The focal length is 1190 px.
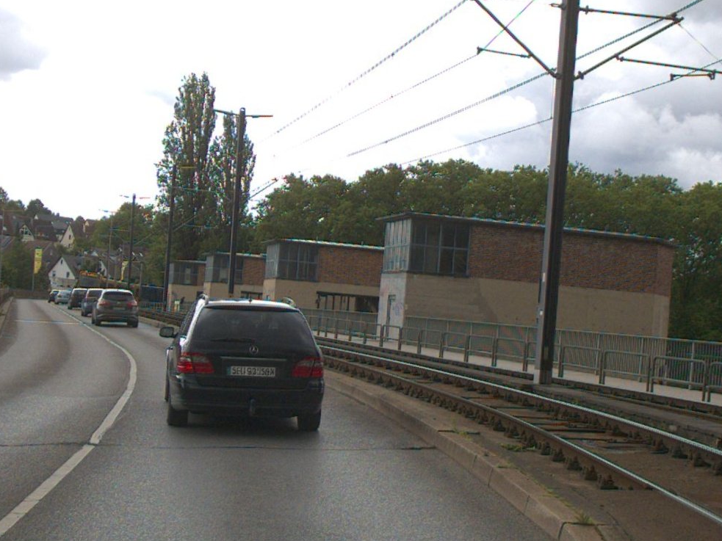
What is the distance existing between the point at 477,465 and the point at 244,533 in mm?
3823

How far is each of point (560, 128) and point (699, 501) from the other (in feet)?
43.2

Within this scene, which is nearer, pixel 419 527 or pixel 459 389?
pixel 419 527

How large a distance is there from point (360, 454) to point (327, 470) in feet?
3.80

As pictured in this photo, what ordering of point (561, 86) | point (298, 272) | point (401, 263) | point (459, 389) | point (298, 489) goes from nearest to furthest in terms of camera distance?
point (298, 489)
point (459, 389)
point (561, 86)
point (401, 263)
point (298, 272)

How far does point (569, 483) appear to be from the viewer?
1051cm

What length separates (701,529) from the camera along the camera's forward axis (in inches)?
309

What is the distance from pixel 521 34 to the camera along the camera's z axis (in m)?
21.6

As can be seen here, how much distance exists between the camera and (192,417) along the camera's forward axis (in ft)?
43.4

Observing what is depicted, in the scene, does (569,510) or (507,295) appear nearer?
(569,510)

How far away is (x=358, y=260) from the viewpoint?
80106mm

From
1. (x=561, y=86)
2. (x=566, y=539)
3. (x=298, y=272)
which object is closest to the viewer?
(x=566, y=539)

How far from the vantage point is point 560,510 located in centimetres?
822

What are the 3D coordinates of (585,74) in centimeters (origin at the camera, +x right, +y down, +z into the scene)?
(403, -335, 2163)

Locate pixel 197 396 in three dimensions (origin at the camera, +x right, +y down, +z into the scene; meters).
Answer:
(-1.71, 1.26, 12.36)

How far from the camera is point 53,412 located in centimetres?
1400

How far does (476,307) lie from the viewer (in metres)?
53.2

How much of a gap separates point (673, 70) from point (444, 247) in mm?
34791

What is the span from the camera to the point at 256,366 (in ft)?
40.7

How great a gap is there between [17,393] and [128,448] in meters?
5.07

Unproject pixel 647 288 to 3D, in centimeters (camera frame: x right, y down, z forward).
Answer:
(1321, 81, 5554)

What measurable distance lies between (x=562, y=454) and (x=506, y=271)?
137 feet
